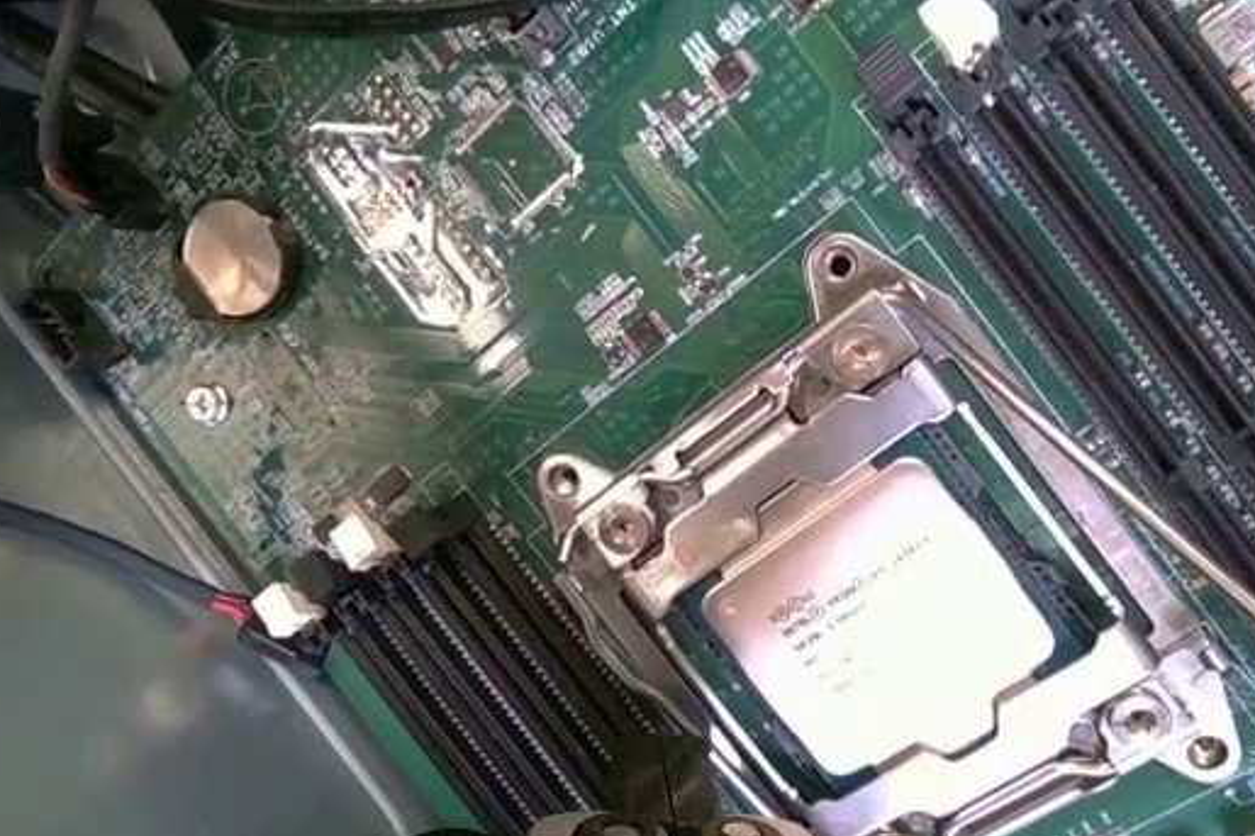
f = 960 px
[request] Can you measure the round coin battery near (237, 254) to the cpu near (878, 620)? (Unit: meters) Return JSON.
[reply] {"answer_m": 0.125}
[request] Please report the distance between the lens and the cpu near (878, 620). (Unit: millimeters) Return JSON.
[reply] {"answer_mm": 150}
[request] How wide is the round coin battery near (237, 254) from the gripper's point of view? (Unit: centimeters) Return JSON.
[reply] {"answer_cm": 2.3}
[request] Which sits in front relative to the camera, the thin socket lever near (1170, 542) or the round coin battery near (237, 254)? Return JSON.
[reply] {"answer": "thin socket lever"}
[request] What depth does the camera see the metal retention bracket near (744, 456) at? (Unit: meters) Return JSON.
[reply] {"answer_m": 0.152}
